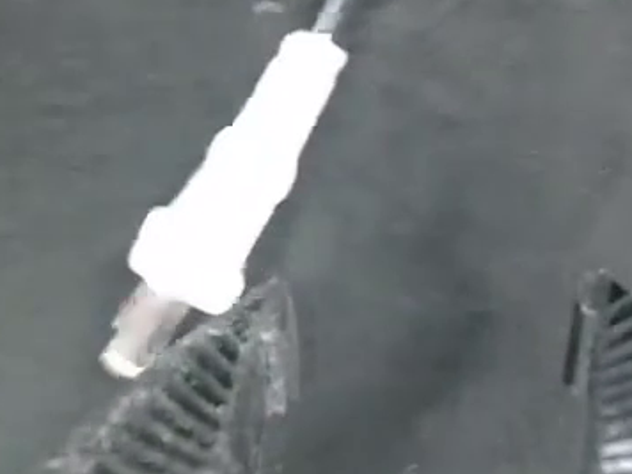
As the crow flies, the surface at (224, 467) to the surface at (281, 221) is 1.8 inches.
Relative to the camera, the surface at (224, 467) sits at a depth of 3.8 inches.
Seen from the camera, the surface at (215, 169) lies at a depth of 4.9 inches.
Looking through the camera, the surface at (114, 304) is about 5.1 inches away.
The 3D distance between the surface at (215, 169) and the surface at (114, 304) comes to 1.0 inches.
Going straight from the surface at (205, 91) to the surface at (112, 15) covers 0.7 inches.
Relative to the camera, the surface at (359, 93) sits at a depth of 5.1 inches.
